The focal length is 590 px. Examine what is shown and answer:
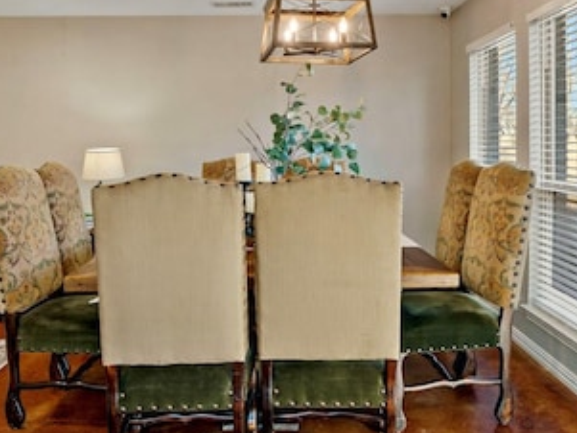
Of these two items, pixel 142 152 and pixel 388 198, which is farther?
pixel 142 152

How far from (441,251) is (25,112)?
3890mm

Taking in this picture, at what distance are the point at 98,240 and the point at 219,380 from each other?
655mm

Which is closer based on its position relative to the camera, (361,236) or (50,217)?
(361,236)

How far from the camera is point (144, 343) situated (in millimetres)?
2077

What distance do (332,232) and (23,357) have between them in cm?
266

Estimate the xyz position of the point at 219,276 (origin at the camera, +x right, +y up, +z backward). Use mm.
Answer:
(-238, -201, -2038)

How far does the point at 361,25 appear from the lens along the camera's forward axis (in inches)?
105

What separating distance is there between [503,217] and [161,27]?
142 inches

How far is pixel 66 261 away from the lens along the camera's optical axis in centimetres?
324

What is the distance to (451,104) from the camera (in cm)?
516

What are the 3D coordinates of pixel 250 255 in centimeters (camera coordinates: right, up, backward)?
(-17, -17, -262)

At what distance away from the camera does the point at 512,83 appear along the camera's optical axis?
155 inches

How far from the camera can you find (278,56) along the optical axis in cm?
282

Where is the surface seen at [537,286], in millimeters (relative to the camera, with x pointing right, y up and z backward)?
(1516, -414, -3642)

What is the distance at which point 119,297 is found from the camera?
2.05 meters

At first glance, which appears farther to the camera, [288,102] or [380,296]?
[288,102]

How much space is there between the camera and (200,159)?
524 cm

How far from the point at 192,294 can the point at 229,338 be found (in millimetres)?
202

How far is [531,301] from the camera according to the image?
3673 millimetres

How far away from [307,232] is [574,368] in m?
1.90

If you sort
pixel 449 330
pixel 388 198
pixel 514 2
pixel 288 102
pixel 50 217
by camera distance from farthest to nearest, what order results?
pixel 288 102
pixel 514 2
pixel 50 217
pixel 449 330
pixel 388 198

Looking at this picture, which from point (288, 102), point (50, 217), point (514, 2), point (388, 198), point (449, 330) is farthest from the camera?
point (288, 102)
